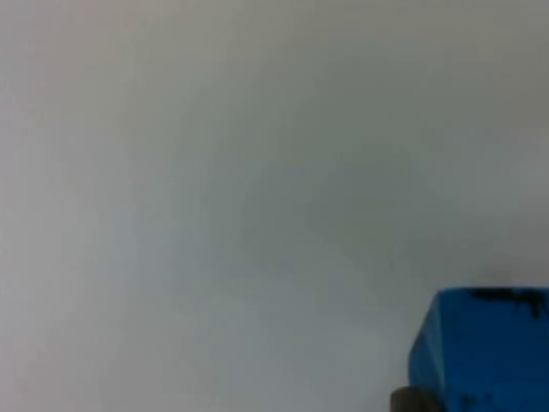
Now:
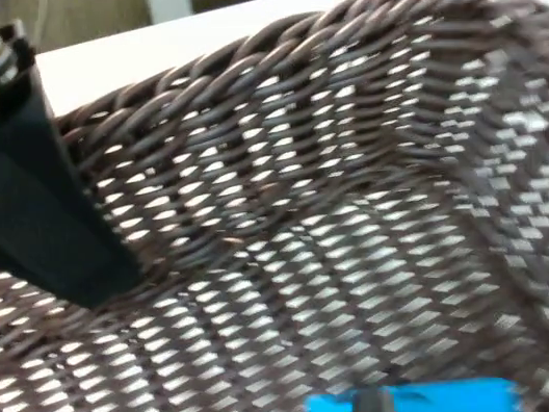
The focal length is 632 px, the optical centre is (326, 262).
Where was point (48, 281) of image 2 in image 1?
out of view
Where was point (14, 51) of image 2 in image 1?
moved
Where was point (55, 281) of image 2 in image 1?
out of view
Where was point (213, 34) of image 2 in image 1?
out of view
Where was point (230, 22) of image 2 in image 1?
out of view
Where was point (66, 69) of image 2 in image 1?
out of view
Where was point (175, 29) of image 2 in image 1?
out of view
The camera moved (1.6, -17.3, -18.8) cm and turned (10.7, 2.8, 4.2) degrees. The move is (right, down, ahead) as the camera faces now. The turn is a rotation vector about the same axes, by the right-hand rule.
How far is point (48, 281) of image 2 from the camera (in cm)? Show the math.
Match in image 1: out of view, so can't triangulate
Depth by eye ≈ 18.6 cm
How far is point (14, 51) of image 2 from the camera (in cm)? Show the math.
Match in image 1: it moved, so can't triangulate
Depth by eye ≈ 15.2 cm
